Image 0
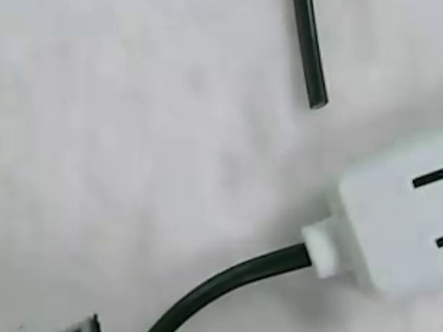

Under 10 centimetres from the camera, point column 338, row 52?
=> No
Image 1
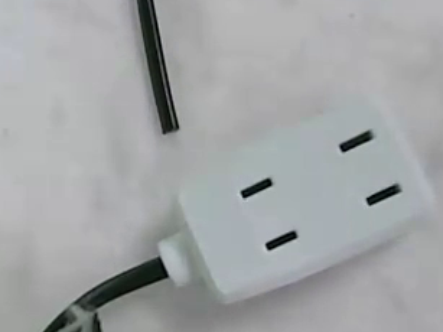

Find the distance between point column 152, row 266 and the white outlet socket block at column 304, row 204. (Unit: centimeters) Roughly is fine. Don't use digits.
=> Four centimetres
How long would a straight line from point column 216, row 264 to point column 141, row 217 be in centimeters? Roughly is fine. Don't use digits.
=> Three centimetres
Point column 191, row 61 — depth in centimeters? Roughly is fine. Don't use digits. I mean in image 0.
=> Fifteen centimetres
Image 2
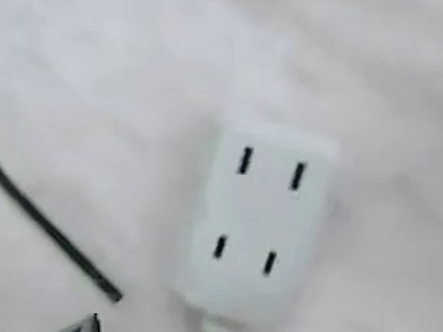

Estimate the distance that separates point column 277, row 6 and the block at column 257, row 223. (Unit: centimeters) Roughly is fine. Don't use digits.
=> Five centimetres
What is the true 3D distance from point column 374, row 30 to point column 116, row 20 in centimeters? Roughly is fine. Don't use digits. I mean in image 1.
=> Six centimetres
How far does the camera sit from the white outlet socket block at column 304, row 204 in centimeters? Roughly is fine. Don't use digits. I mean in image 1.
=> Thirteen centimetres
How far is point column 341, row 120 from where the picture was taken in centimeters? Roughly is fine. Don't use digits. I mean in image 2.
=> Sixteen centimetres
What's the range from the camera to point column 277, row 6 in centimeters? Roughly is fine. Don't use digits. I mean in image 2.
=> Sixteen centimetres
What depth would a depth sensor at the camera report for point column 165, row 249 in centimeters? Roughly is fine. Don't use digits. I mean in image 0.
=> Fifteen centimetres
